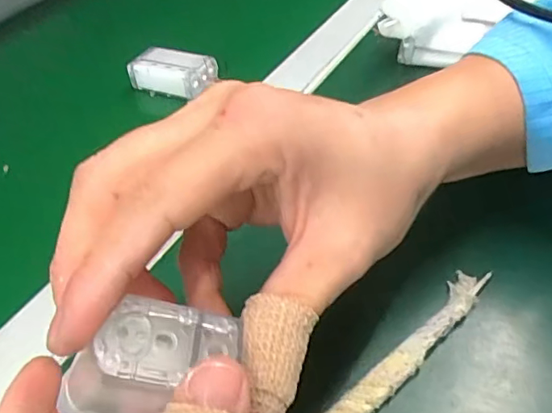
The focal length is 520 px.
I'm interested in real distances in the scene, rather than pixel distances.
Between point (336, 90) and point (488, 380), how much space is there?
23.5cm

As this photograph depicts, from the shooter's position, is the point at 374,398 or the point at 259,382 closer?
the point at 259,382

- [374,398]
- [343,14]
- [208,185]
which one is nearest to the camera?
[208,185]

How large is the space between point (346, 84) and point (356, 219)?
25.9cm

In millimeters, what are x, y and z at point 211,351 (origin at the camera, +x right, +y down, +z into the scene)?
(-17, 38, 137)

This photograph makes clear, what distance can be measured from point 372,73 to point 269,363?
30.4 centimetres

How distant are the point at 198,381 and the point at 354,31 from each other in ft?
1.223

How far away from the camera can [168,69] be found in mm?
382

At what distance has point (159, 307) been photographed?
135 mm

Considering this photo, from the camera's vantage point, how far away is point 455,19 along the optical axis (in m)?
0.386

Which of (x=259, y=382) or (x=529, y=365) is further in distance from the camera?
(x=529, y=365)

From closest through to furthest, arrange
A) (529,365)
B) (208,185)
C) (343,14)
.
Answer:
(208,185), (529,365), (343,14)

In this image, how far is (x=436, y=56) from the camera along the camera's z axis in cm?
37.8

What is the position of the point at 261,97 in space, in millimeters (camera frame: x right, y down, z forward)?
(-4, -29, 140)

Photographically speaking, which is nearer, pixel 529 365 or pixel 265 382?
pixel 265 382

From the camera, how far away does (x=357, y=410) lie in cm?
20.4

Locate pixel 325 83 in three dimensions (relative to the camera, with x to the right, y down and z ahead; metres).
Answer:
(0.037, -0.091, 0.386)

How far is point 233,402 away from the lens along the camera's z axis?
0.397ft

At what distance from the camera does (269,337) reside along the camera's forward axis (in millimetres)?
137

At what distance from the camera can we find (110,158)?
14.0 cm

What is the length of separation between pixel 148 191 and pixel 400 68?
304mm

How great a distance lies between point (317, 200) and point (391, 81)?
26.7 centimetres

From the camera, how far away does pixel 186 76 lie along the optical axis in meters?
0.375
